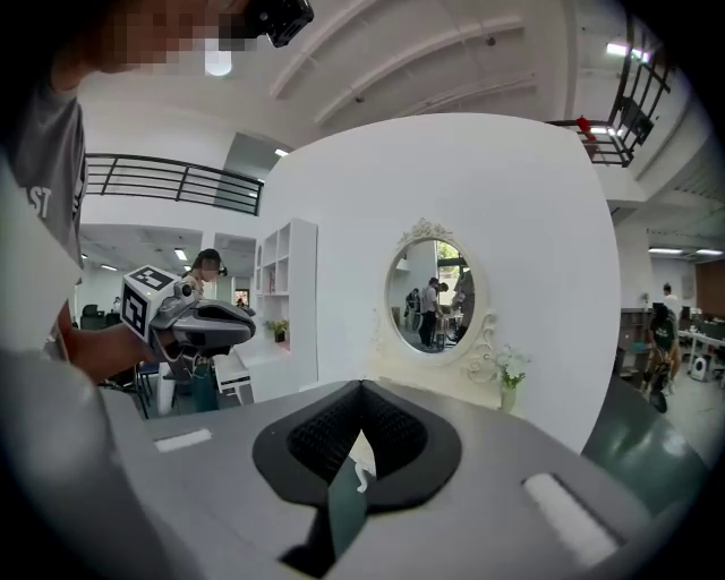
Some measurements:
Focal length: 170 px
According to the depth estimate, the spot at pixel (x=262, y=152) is 304.4 centimeters from the camera.
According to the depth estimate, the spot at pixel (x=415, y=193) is 83.4 centimeters from the camera.
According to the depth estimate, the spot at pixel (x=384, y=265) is 94.6 centimeters from the camera.
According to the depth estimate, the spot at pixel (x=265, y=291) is 171.9 centimeters from the camera.
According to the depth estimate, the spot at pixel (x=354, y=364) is 115.3 centimeters from the camera.
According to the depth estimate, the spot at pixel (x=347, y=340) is 119.9 centimeters from the camera.
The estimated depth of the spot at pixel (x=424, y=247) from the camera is 82.1 centimeters.
